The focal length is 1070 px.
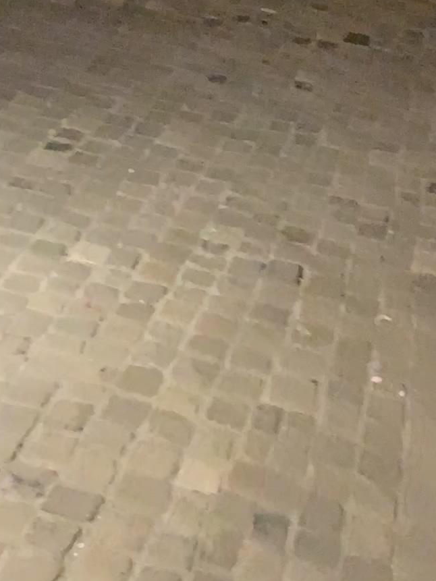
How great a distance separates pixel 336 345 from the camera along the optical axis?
261 cm

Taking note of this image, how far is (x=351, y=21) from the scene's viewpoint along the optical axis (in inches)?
178

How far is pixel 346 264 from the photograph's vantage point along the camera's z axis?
294 centimetres

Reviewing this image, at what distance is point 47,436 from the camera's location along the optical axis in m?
2.25

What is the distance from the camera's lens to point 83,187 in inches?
126

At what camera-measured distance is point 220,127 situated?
143 inches

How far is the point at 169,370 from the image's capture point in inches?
97.3

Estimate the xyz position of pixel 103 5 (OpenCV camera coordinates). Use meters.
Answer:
(-0.48, -1.20, 4.50)

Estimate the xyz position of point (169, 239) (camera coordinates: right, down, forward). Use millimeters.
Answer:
(-134, -144, 2989)

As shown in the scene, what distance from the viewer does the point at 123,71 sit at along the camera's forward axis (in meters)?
3.97

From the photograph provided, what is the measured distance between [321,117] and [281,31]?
30.6 inches

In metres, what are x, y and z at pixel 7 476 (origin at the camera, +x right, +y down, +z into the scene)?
(-0.41, 0.36, 2.15)

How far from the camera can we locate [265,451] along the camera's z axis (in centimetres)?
226
